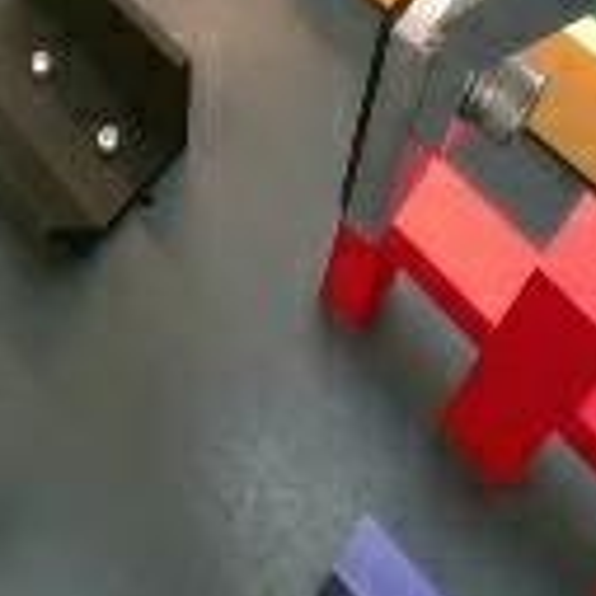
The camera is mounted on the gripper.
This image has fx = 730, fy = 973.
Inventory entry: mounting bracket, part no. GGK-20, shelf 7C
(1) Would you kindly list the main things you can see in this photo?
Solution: Black angled part, red stepped piece, grey metal part, orange piece, purple piece, grey surface
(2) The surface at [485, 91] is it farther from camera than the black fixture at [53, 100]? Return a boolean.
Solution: false
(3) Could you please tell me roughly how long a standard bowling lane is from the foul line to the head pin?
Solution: About 60 feet (18.3 metres)
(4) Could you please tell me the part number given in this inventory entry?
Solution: The part number is GGK-20.
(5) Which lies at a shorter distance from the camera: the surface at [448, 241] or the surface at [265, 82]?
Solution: the surface at [448, 241]
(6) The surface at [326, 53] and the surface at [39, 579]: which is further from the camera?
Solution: the surface at [326, 53]
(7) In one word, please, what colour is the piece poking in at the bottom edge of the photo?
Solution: Purple
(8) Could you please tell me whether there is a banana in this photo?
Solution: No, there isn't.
